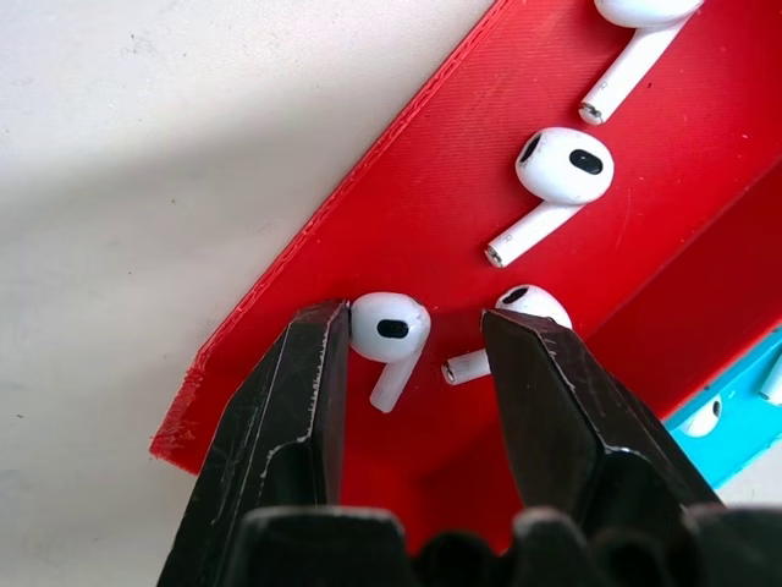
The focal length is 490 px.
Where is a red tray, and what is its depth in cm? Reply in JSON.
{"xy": [664, 272], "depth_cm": 11.3}
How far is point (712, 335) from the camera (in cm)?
9.6
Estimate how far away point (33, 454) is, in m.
0.115
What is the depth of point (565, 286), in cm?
11.2
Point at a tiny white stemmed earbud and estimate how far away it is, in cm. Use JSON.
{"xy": [563, 164], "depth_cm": 9.0}
